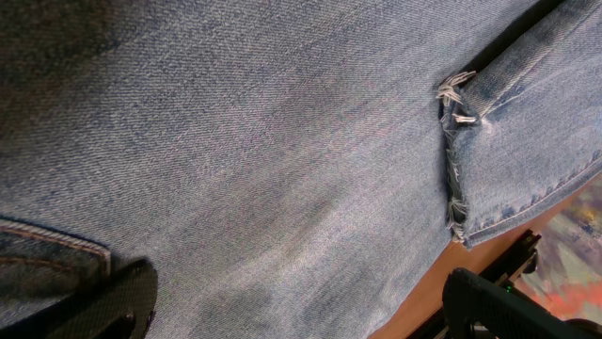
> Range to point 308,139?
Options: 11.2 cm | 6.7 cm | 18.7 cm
11.2 cm
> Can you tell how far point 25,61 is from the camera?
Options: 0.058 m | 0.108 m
0.058 m
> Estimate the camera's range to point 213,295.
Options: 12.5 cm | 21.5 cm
12.5 cm
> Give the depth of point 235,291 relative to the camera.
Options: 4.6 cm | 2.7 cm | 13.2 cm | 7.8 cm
13.2 cm
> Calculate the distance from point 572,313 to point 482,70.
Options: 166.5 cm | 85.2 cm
85.2 cm
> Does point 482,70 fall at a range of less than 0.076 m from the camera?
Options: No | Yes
No
